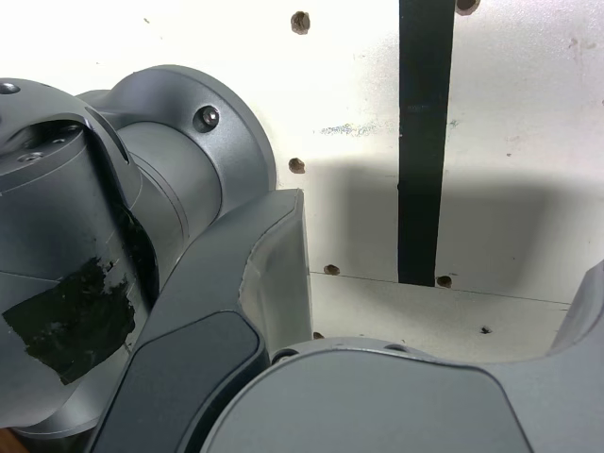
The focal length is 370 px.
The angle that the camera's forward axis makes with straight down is 39°.
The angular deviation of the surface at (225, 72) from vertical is 90°.
